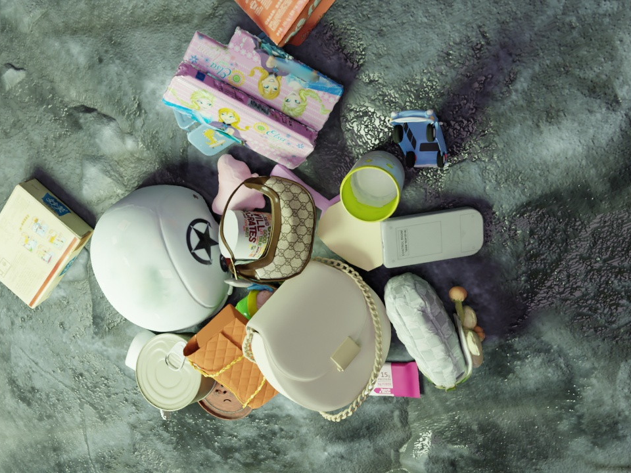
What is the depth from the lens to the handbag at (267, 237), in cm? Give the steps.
Edge pixels: (267, 176), (267, 284)
Actual size parallel to the image plane ~ 16.2 cm
Apparent size = 284 - 176 = 108 px
Focal length ~ 600 px
Distance = focal length * actual size / apparent size = 600 * 16.2 / 108 = 90.0 cm
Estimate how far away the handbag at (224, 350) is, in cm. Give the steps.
Edge pixels: (204, 326), (271, 398)
Actual size parallel to the image plane ~ 16.1 cm
Apparent size = sqrt((271 - 204)**2 + (398 - 326)**2) = 98 px
Distance = focal length * actual size / apparent size = 600 * 16.1 / 98 = 98.6 cm
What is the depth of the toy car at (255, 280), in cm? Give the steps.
Edge pixels: (230, 270), (284, 281)
Actual size parallel to the image plane ~ 9.1 cm
Apparent size = sqrt((284 - 230)**2 + (281 - 270)**2) = 55 px
Distance = focal length * actual size / apparent size = 600 * 9.1 / 55 = 99.3 cm
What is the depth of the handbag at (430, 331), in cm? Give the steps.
Edge pixels: (392, 277), (454, 387)
Actual size parallel to the image plane ~ 19.3 cm
Apparent size = sqrt((454 - 392)**2 + (387 - 277)**2) = 126 px
Distance = focal length * actual size / apparent size = 600 * 19.3 / 126 = 91.9 cm
